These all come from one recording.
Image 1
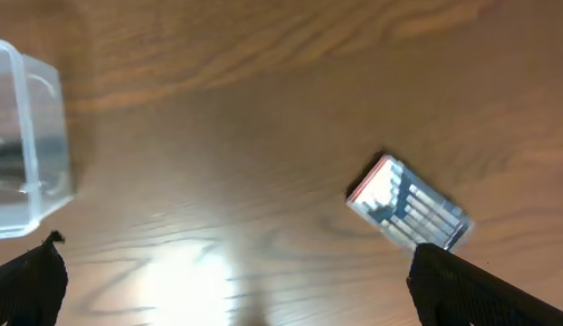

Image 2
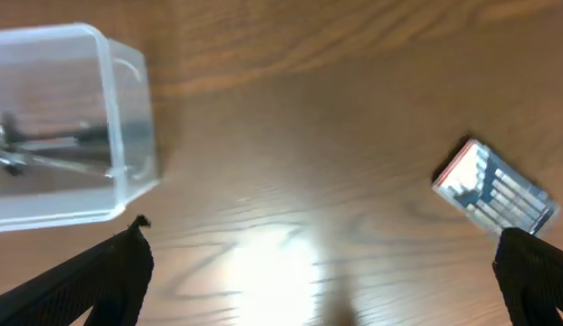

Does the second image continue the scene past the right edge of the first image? No.
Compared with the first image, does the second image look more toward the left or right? Left.
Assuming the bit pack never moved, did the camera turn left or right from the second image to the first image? Right.
